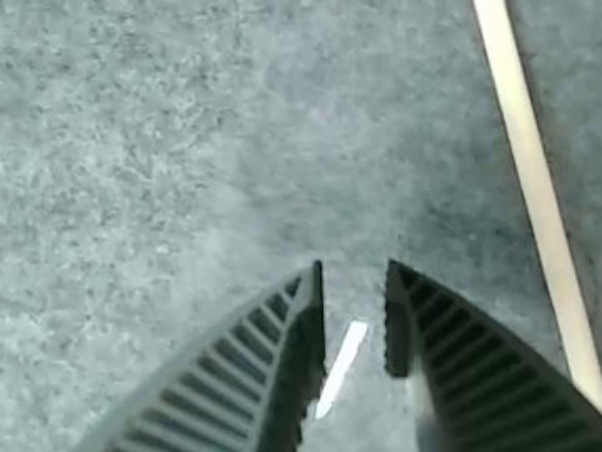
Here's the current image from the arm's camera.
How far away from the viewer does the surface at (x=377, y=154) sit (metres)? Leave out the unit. 0.152
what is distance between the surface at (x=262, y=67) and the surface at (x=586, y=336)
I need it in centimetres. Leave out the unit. 8.4
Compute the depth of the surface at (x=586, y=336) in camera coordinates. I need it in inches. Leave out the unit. 5.7
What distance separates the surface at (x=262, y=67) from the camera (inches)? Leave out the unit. 6.1
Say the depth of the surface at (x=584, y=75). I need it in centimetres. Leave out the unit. 14.0
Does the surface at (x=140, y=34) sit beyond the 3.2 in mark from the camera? Yes
